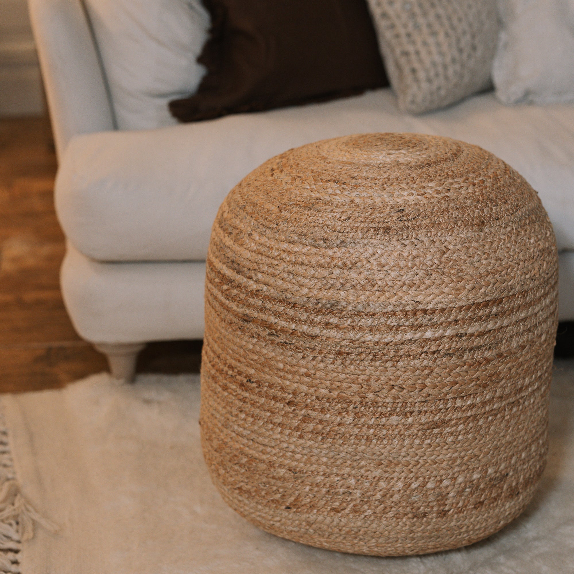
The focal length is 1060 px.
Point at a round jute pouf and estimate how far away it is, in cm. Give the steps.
Position in the image: (378, 343)
Opposite edges: (361, 552), (396, 133)
Size in the image = √((396 - 361)² + (552 - 133)²) = 420 px
Real size ≈ 52.2 cm
Depth = focal length × real size / size in the image = 1060 × 52.2 / 420 = 131.7 cm
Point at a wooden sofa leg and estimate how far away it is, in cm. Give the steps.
Position in the image: (121, 358)
Opposite edges: (111, 343), (133, 379)
Size in the image = √((133 - 111)² + (379 - 343)²) = 42 px
Real size ≈ 7.4 cm
Depth = focal length × real size / size in the image = 1060 × 7.4 / 42 = 186.8 cm
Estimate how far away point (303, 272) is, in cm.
126.8
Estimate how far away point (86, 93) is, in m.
1.82
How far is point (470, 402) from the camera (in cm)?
130.0
